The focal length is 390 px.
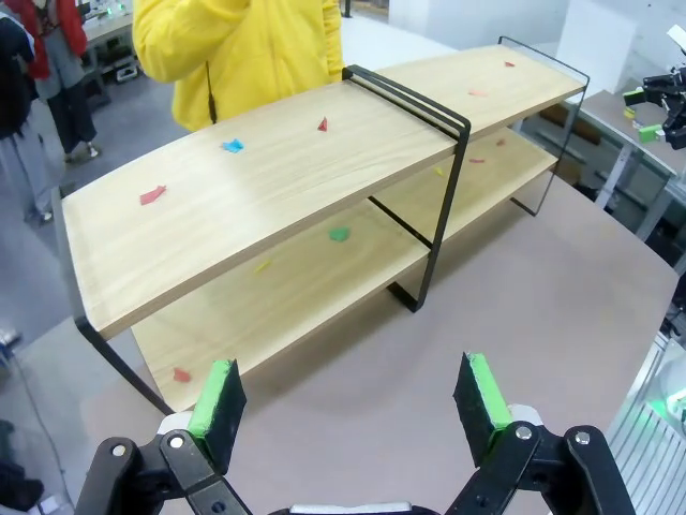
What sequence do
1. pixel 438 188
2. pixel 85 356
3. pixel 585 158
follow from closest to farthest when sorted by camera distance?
pixel 438 188 → pixel 85 356 → pixel 585 158

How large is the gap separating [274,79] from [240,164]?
409mm

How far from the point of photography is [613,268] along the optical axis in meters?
0.72

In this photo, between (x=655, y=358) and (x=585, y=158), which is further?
(x=585, y=158)

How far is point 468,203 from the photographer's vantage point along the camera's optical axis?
0.59 m

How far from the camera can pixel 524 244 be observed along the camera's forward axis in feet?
2.51

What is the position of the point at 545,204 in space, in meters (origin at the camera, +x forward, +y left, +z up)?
(0.847, -0.470, 0.171)

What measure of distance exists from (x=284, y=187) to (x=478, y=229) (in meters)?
0.56

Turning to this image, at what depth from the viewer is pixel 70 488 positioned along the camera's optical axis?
922 mm

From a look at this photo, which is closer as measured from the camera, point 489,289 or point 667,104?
point 667,104

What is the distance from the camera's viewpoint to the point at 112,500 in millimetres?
67

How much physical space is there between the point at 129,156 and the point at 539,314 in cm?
241.2

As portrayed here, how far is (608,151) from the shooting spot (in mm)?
2428

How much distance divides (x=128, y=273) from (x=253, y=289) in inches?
8.93

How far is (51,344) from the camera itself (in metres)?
1.26

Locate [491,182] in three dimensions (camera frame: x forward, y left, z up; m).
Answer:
(0.635, -0.247, 0.162)

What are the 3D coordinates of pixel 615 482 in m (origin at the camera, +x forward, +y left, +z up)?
(0.068, -0.063, -0.049)

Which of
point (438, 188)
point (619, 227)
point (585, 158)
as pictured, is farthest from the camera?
point (585, 158)

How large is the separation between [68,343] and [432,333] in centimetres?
144.1

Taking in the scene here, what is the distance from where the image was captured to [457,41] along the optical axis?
2070 mm

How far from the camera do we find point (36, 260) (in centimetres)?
157.4

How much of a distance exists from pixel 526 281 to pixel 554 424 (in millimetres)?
289

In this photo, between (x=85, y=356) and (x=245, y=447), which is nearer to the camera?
(x=245, y=447)
